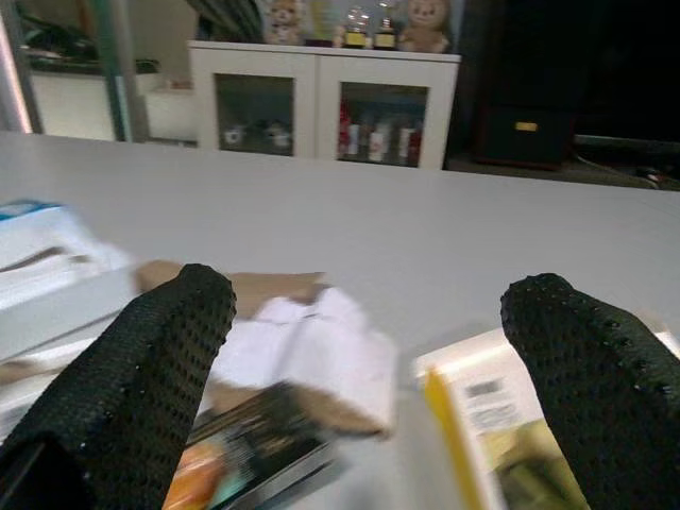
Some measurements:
1. Looking at this photo, is the surface at x=561, y=423 or the surface at x=115, y=278 farther from where the picture was taken? Format: JSON
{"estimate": "surface at x=115, y=278"}
2. Which is closer to the camera if you compare the surface at x=434, y=465 and the surface at x=160, y=359? Format: JSON
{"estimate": "surface at x=160, y=359"}
3. Seen from the camera, which is farther off, the surface at x=509, y=329 or the surface at x=624, y=369? Format: JSON
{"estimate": "surface at x=509, y=329"}
4. does the camera sit more than 6 centimeters from the surface at x=517, y=316
Format: JSON
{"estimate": true}
5. I'm wondering how far the surface at x=160, y=359 is from the surface at x=115, y=278. I need it in cm. Format: JSON
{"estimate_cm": 26.4}
